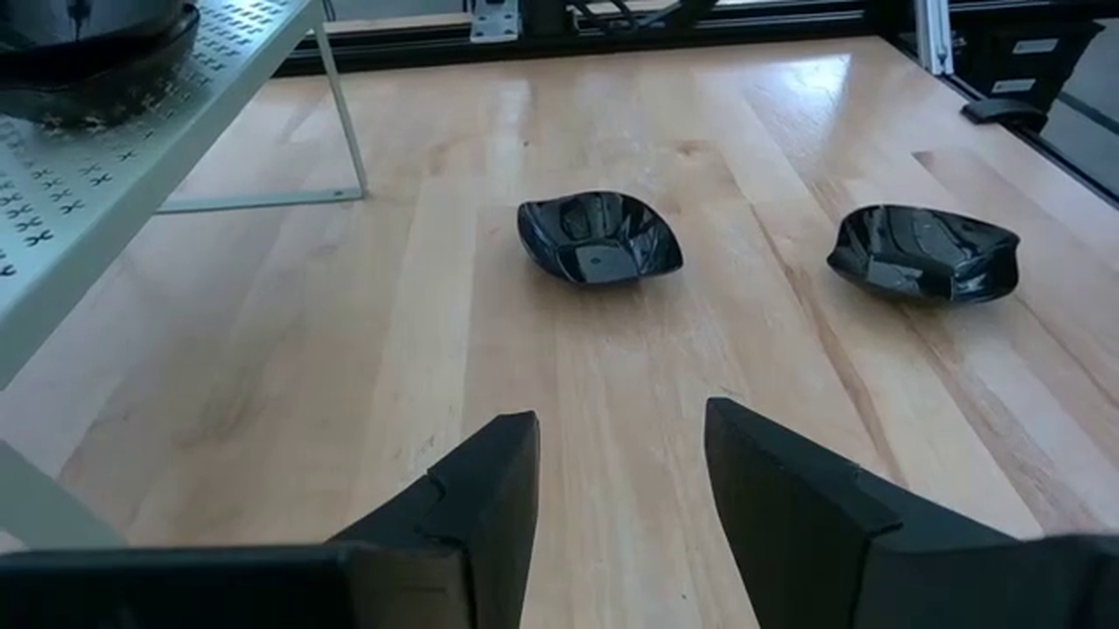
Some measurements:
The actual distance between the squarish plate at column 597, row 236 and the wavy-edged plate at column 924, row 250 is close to eighteen centimetres.
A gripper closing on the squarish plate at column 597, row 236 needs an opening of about nine centimetres.
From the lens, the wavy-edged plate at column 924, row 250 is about thirty centimetres away.
